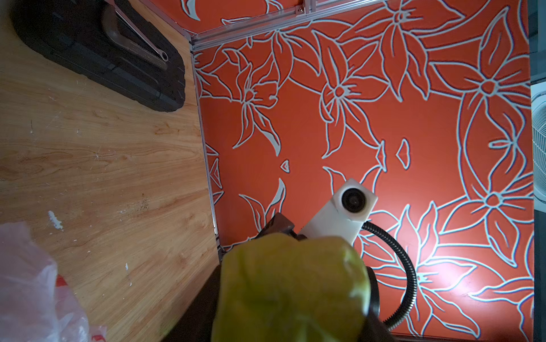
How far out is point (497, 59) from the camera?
509 mm

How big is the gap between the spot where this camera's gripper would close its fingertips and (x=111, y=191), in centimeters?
38.7

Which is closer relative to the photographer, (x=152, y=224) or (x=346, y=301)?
(x=346, y=301)

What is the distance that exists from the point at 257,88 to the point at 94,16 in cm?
43.0

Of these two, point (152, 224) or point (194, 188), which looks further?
point (194, 188)

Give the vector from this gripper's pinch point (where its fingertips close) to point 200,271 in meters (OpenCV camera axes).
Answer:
(-0.222, 0.236, 0.455)

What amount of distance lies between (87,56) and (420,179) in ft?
2.57

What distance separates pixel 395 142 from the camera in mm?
579

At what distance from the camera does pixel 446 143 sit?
0.55 m

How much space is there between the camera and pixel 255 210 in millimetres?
701

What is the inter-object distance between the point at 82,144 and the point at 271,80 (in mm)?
504

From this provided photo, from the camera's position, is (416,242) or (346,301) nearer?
(346,301)

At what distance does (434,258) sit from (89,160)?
880 mm

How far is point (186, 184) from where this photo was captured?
0.53 metres

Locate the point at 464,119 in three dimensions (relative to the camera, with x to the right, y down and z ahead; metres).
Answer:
(0.523, -0.118, 0.535)

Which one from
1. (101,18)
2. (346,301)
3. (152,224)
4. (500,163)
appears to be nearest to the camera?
(346,301)

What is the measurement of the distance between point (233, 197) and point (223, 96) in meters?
0.34

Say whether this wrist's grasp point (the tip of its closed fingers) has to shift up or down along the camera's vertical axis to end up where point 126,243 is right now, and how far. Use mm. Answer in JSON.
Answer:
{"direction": "down", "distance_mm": 88}

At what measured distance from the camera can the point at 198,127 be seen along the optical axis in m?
0.61

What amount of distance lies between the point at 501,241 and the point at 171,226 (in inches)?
35.42

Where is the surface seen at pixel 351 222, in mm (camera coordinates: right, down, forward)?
(69, 51, 180)

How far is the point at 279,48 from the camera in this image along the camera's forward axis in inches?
24.76

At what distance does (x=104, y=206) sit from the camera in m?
0.33

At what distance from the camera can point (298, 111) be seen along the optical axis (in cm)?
63.5

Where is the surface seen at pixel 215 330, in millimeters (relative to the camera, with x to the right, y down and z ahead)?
(-22, 55, 69)

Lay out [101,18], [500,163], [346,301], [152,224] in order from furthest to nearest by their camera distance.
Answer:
[500,163]
[152,224]
[101,18]
[346,301]

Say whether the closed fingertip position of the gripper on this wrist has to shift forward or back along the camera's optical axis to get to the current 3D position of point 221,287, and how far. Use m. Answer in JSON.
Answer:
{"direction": "back", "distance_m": 0.018}
